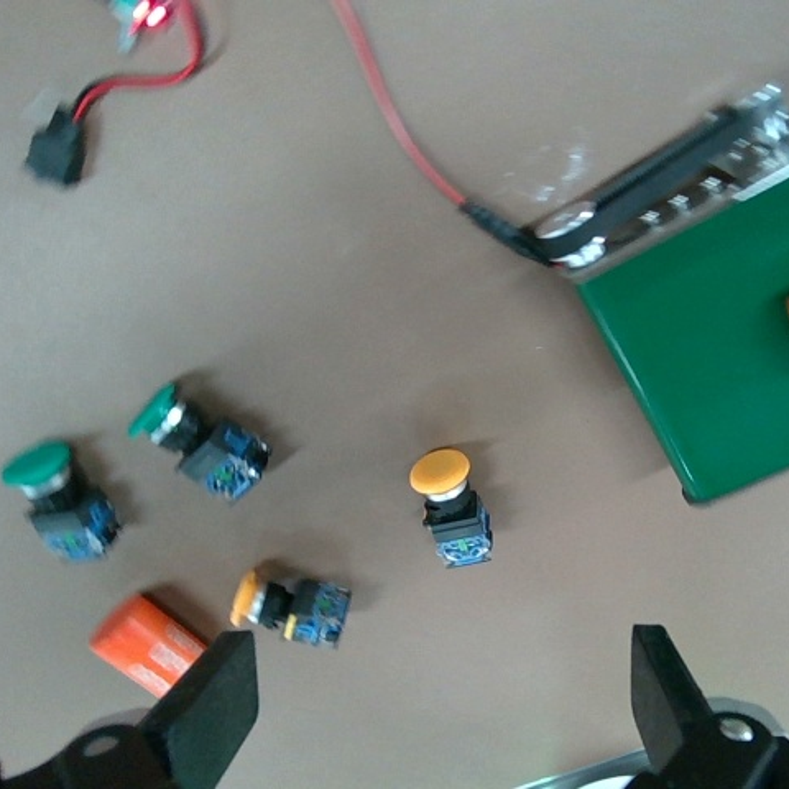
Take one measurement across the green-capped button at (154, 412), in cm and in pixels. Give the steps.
Real size ~ 3.7 cm
Opposite edges: (135, 436), (176, 386)
Apparent size = sqrt((176 - 135)**2 + (436 - 386)**2) = 65 px
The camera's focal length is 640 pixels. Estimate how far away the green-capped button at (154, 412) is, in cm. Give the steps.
Distance from the camera = focal length * real size / apparent size = 640 * 3.7 / 65 = 36.4 cm
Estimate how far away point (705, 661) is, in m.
0.53
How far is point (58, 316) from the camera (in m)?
0.37
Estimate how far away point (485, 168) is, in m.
0.33
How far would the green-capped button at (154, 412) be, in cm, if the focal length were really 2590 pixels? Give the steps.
Distance from the camera = focal length * real size / apparent size = 2590 * 3.7 / 65 = 147.4 cm
